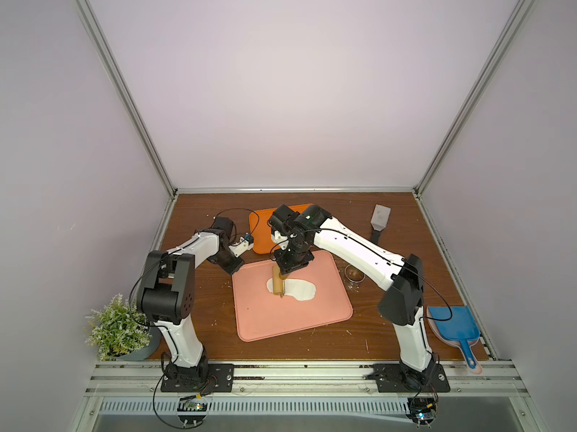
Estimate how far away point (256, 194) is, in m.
1.25
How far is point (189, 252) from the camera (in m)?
0.54
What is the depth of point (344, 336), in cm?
82.5
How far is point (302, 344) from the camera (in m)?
0.81
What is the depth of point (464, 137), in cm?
99.4
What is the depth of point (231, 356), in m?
0.80
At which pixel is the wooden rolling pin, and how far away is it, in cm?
(277, 286), 85.8 cm
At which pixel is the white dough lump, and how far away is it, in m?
(303, 291), 0.910 m
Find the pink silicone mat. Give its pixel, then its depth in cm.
(253, 300), 90.1 cm
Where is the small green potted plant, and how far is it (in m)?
(117, 330), 0.674 m
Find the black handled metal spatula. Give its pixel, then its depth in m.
(379, 221), 1.124 m
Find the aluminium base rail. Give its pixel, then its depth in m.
(137, 386), 0.746 m
